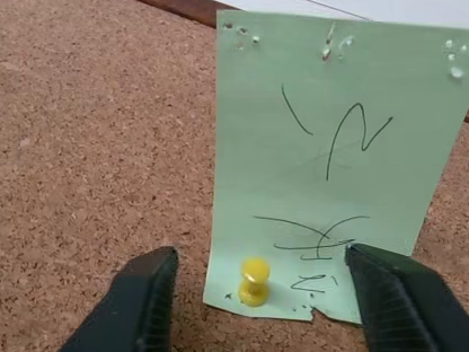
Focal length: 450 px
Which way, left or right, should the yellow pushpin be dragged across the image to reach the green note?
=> right
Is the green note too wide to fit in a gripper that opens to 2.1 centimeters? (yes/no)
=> yes
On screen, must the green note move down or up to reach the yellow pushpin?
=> down
